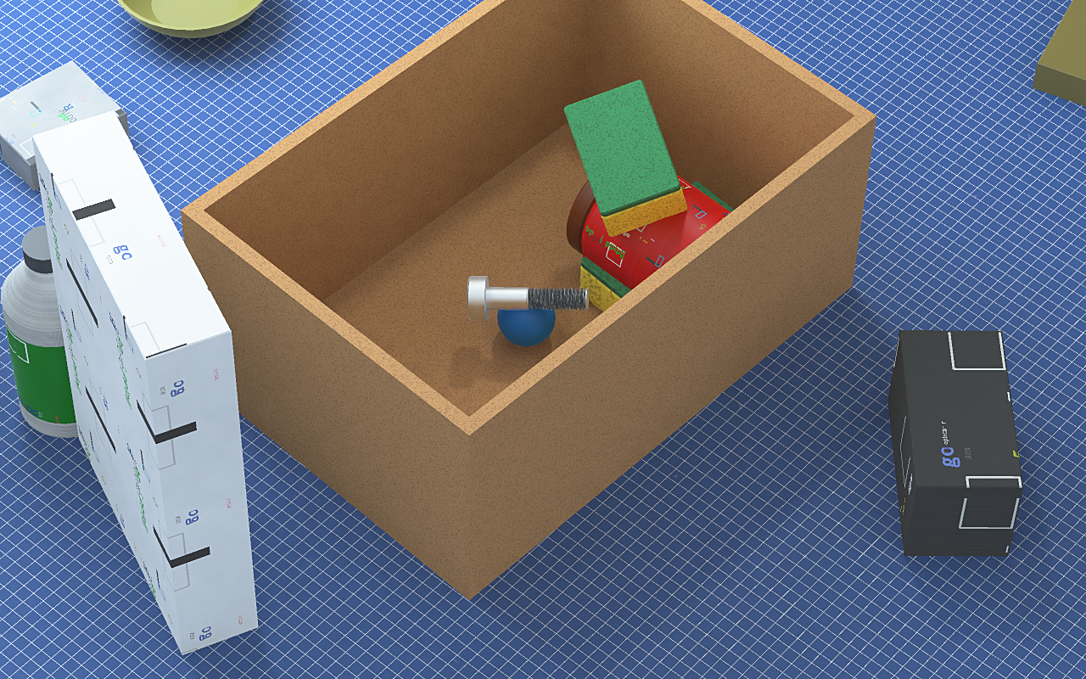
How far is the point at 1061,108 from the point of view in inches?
89.61

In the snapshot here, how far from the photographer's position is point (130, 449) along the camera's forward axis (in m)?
1.87

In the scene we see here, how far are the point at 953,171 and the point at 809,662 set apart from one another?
1.474 ft

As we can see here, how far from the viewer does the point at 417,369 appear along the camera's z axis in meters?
2.10

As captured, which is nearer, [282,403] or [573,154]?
[282,403]

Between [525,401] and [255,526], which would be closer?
[525,401]

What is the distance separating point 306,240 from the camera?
2.08m

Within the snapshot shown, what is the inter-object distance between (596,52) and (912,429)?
0.40m

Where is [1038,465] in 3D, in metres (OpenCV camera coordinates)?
(0.331, 0.084, 2.058)

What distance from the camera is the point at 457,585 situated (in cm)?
197.8

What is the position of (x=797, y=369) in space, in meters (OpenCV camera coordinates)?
(0.175, 0.021, 2.109)

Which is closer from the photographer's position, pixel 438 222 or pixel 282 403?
pixel 282 403

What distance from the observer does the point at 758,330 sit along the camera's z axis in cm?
208.1

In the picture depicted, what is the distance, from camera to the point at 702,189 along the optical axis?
2.16 metres

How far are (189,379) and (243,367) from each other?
0.27 metres

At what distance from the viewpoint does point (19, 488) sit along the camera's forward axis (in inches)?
79.94

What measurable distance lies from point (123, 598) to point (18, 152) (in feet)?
1.26
